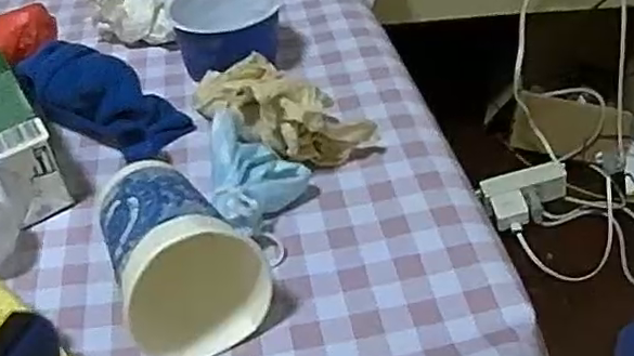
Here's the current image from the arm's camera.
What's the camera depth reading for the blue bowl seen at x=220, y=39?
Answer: 43.6 centimetres
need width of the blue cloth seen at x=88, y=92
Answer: 5.3 centimetres
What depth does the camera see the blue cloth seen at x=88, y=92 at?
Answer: 41.0 centimetres
